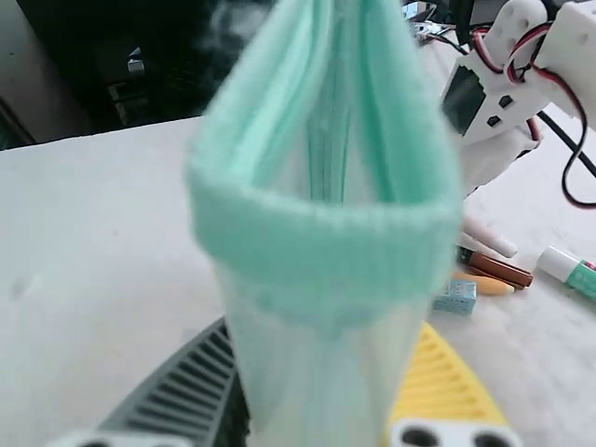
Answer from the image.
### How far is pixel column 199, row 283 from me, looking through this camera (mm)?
303 mm

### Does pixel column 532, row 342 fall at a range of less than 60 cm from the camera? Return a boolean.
True

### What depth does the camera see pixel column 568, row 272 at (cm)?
28.1 cm

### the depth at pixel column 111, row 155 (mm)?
417 mm

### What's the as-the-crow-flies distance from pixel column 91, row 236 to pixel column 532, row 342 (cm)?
32.8 cm

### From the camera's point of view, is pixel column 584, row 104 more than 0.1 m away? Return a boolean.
True

